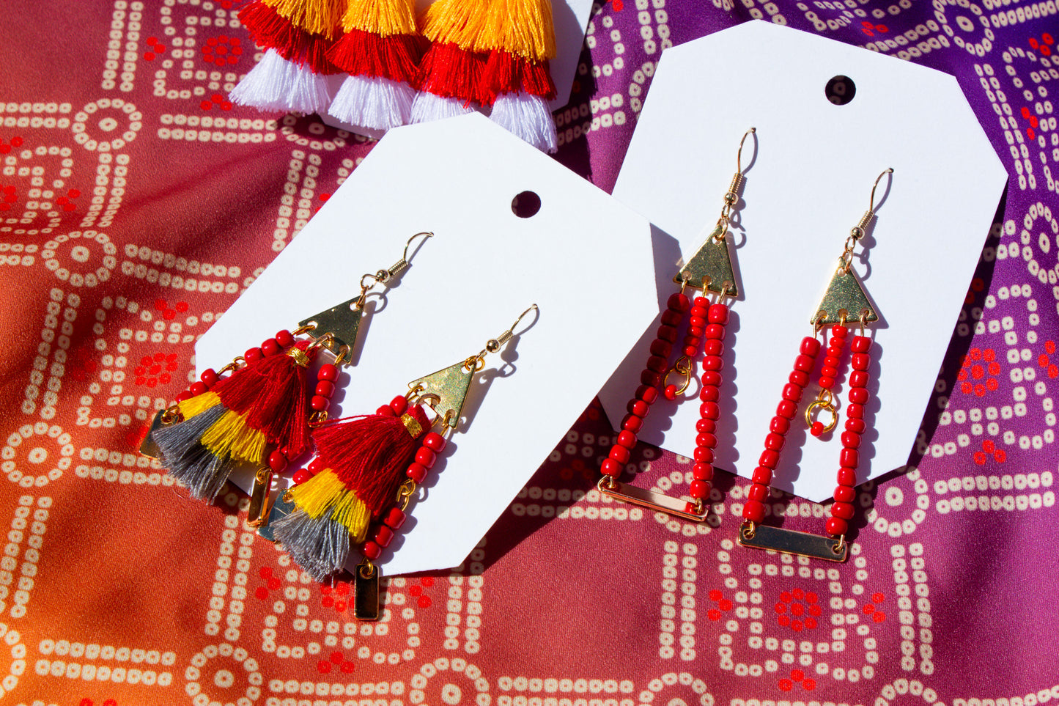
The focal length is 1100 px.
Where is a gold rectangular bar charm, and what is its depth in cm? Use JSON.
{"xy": [794, 543], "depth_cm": 21.0}
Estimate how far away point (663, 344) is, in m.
0.21
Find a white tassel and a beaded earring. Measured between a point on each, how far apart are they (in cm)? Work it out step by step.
White tassel: pixel (283, 87), depth ~ 22.4 cm
Beaded earring: pixel (835, 318), depth ~ 21.3 cm
Difference in the image plane ~ 11.9 cm
Depth difference = 22.4 - 21.3 = 1.1 cm
Distance = sqrt(difference in the image plane**2 + depth difference**2) = sqrt(11.9**2 + 1.1**2) = 12.0 cm
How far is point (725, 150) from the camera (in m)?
0.22
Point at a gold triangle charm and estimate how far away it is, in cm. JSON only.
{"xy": [711, 266], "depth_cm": 21.6}
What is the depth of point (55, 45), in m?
0.24
